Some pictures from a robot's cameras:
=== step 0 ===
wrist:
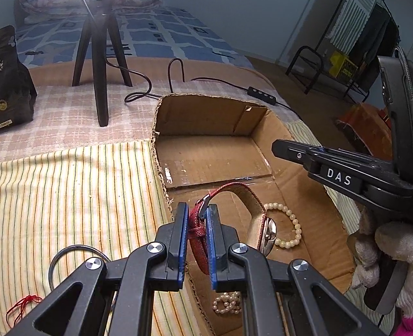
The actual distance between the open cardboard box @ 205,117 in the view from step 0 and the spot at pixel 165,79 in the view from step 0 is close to 0.167 m.
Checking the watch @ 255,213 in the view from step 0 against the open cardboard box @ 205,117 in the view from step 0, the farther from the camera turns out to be the open cardboard box.
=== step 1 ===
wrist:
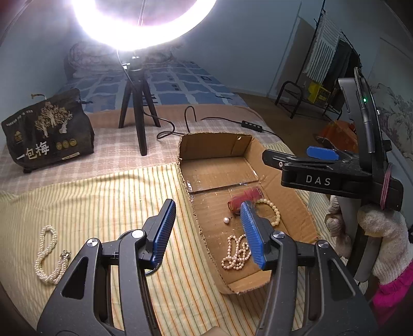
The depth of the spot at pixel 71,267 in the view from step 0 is 0.134 m.
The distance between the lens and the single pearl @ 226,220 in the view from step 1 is 0.243 m.
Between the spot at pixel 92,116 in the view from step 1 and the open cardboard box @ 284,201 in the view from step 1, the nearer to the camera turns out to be the open cardboard box @ 284,201 in the view from step 1.
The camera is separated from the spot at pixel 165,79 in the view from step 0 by 0.356 m.
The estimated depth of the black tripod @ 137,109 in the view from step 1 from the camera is 0.285 m.
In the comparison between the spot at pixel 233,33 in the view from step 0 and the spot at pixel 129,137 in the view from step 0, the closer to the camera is the spot at pixel 129,137 in the view from step 0.
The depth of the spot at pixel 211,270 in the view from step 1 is 0.171 m.
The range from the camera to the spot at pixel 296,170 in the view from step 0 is 0.240 m.
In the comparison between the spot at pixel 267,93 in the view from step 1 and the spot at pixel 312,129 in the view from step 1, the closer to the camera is the spot at pixel 312,129 in the view from step 1.
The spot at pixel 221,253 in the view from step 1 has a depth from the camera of 0.203 m.
